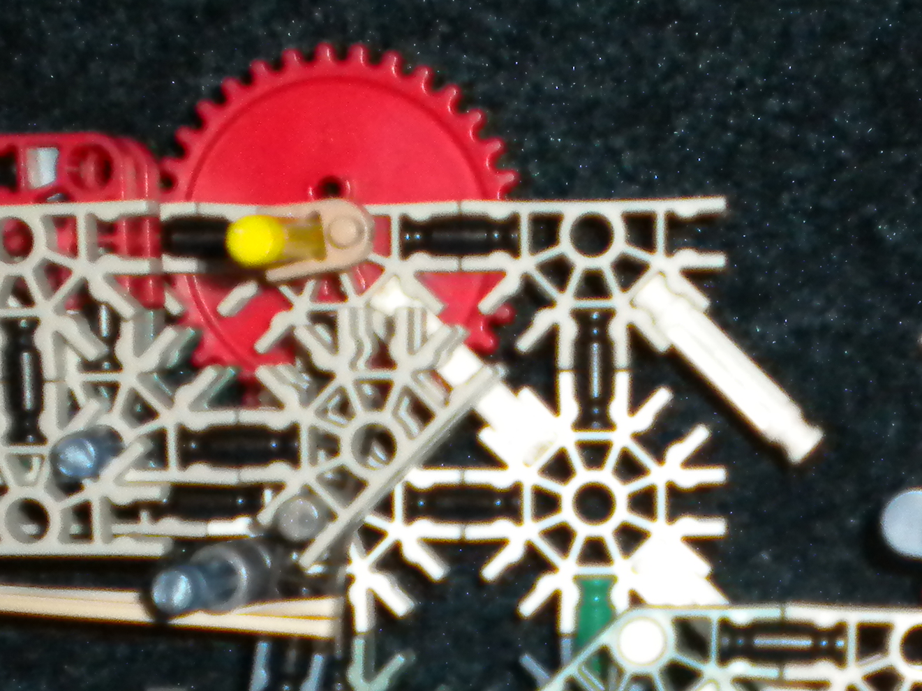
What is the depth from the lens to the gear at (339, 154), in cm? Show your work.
Edges: (189, 322), (482, 115)
True size across the line of sight ≈ 5.1 cm
Apparent size = √((482 - 189)² + (322 - 115)²) = 359 px
Focal length ≈ 2570 px
Distance from the camera = focal length · true size / apparent size = 2570 · 5.1 / 359 = 36.5 cm
